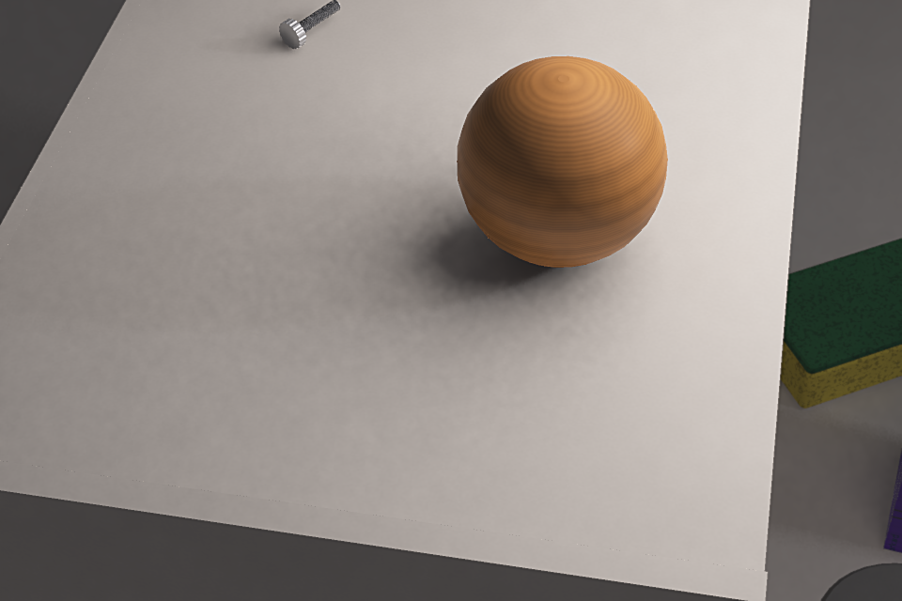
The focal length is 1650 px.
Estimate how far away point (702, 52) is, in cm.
39.4
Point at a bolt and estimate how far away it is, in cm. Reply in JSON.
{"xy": [299, 29], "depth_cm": 39.4}
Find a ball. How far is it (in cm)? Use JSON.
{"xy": [562, 161], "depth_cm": 31.4}
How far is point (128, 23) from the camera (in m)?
0.408
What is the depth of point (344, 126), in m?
0.378
